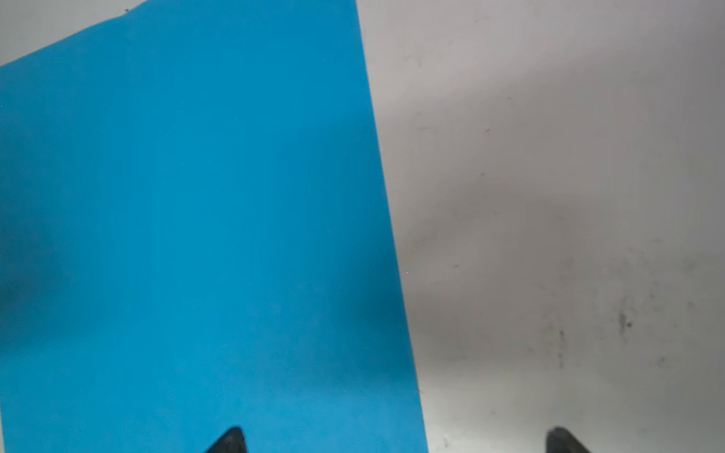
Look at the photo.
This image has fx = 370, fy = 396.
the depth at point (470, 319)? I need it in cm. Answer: 12.6 centimetres
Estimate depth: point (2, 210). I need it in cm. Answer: 19.8 centimetres
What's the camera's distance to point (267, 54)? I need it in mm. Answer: 156 millimetres
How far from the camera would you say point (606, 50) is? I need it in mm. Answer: 117 millimetres
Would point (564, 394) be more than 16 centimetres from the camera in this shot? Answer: no
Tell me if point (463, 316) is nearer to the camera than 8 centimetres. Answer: no
